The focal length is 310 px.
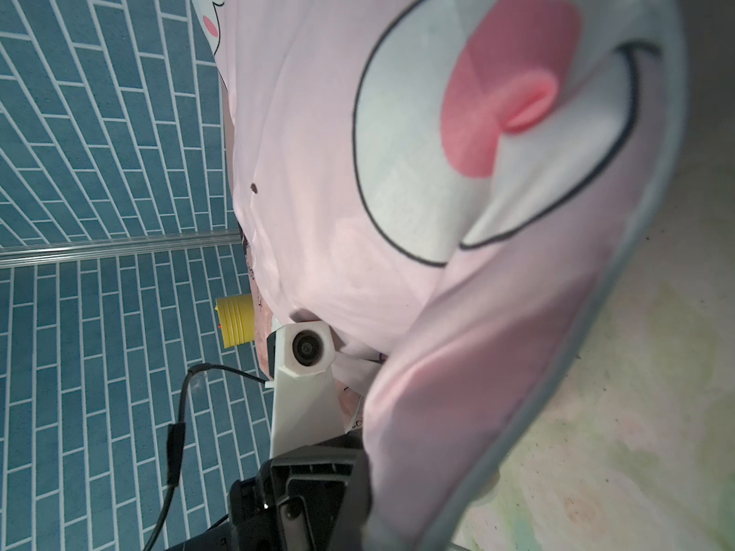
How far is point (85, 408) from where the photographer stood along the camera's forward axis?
2.243 ft

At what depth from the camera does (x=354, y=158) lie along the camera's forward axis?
76 mm

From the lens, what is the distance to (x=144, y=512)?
2.127 feet

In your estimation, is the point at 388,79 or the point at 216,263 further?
the point at 216,263

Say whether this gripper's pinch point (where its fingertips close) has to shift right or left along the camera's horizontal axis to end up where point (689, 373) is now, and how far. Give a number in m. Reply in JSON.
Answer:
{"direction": "right", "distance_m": 0.139}

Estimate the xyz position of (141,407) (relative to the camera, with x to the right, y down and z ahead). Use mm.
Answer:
(-536, 292, 724)

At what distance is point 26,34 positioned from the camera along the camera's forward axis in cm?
45.2

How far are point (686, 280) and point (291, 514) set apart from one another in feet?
0.640

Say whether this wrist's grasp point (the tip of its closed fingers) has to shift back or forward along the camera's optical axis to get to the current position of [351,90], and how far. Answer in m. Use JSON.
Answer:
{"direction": "back", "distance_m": 0.020}

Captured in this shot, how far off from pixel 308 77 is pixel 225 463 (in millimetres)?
873

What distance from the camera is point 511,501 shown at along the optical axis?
0.753 ft

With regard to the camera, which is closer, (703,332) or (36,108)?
(703,332)

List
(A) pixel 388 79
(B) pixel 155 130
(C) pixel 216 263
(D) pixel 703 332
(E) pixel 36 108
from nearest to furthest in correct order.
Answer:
(A) pixel 388 79 < (D) pixel 703 332 < (E) pixel 36 108 < (B) pixel 155 130 < (C) pixel 216 263

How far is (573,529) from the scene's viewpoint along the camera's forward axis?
0.189 m

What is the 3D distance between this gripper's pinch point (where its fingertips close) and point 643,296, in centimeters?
14.4

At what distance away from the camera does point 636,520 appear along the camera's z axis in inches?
6.22

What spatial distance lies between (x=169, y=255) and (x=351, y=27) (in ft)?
3.291

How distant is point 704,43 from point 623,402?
14.7 centimetres

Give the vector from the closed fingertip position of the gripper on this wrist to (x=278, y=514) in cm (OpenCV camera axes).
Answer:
(-4.0, 4.7, 4.2)

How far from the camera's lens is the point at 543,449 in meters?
0.200

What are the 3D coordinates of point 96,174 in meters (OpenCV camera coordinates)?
(-0.581, -0.201, 0.667)

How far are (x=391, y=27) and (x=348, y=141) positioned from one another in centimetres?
2.3

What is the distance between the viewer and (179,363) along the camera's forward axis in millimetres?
794

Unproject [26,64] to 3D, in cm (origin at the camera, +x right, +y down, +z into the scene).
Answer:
(-51.9, -30.0, 47.8)

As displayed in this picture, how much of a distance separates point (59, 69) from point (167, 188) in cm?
28.9

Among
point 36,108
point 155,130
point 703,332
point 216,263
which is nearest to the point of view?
point 703,332
